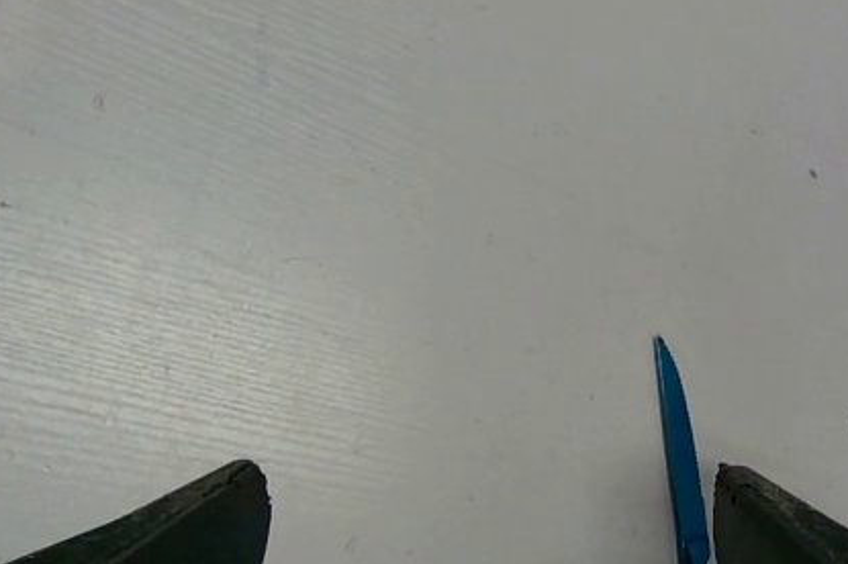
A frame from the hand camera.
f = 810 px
Prompt: Along the gripper's pointing direction, how far is the fingertip plane from the blue knife (millimetres)? Tell me briefly.
Response: 161 mm from the fingertips.

Prompt: Where does the blue knife sit laterally compared with the fingertips (millimetres)? Tell me briefly.
Response: From here, 88 mm right.

